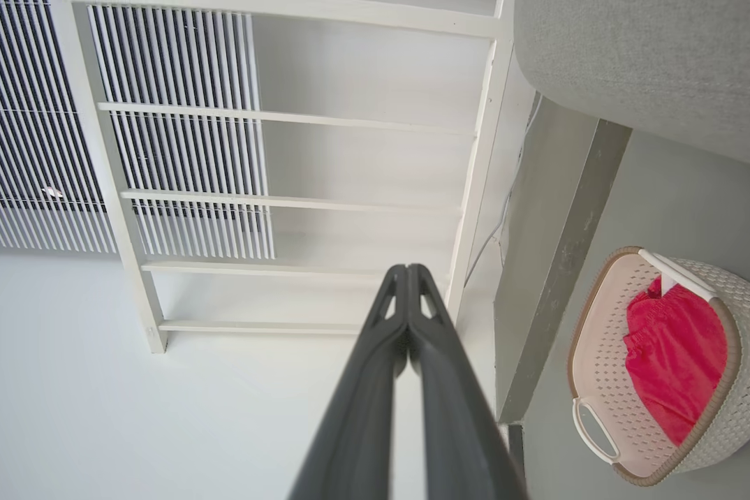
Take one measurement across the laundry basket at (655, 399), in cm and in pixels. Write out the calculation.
True size ≈ 29.7 cm
Opposite edges: (616, 469), (728, 272)
Apparent size = sqrt((728 - 616)^2 + (469 - 272)^2) = 227 px
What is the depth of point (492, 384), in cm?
105.4
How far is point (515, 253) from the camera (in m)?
0.97
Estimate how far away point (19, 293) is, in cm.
97.2
